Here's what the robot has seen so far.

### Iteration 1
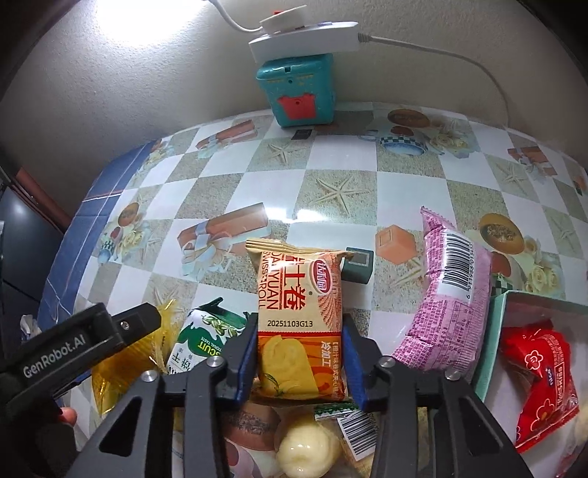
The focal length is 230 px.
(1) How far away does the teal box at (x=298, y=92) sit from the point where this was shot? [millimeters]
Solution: 192

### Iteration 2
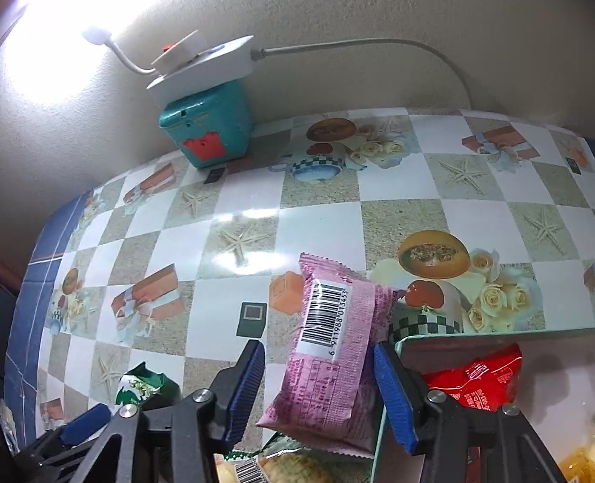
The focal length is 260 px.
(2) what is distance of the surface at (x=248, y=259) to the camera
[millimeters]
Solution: 199
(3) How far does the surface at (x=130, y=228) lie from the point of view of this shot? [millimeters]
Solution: 270
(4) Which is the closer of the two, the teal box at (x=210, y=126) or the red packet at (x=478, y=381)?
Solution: red packet
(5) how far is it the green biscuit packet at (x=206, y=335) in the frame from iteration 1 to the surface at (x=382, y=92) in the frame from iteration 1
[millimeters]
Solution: 331
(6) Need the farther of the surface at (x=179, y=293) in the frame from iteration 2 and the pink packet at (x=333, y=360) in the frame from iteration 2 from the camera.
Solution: surface at (x=179, y=293) in the frame from iteration 2

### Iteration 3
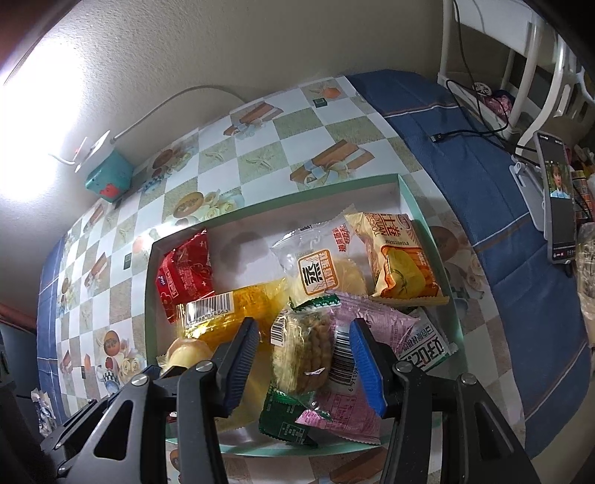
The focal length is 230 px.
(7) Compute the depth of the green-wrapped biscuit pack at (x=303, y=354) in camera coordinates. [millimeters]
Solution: 118
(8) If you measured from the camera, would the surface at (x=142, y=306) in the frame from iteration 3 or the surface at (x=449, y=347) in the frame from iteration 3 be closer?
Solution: surface at (x=449, y=347) in the frame from iteration 3

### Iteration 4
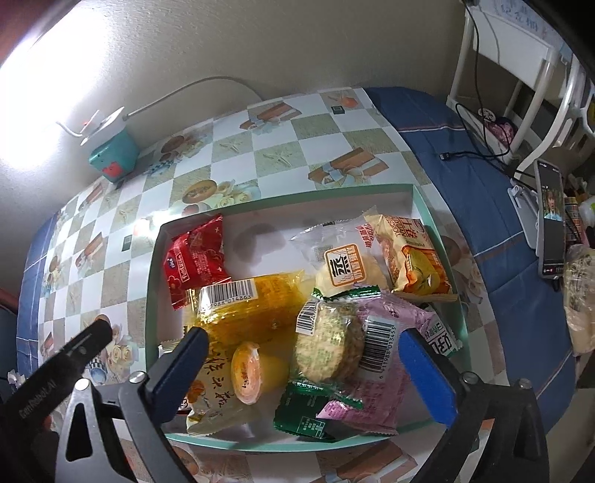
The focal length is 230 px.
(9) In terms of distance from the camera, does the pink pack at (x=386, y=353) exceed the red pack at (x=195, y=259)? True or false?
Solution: false
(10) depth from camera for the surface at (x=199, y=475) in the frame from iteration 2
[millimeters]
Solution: 39
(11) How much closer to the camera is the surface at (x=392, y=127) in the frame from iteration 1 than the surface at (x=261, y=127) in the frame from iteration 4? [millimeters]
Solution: 110
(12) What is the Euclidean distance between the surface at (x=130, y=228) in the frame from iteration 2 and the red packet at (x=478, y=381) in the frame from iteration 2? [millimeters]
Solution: 352
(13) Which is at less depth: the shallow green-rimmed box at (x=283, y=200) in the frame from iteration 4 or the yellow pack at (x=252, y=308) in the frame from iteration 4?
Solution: yellow pack
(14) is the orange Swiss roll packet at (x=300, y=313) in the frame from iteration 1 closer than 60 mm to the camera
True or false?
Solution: false
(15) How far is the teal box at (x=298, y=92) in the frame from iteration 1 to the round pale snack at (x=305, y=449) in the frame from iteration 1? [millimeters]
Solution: 287
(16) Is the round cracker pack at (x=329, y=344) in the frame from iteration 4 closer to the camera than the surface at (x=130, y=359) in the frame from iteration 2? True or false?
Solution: true
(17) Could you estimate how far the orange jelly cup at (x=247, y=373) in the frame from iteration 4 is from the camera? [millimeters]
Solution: 151
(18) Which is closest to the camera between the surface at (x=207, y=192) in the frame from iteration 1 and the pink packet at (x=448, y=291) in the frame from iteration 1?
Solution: pink packet at (x=448, y=291) in the frame from iteration 1
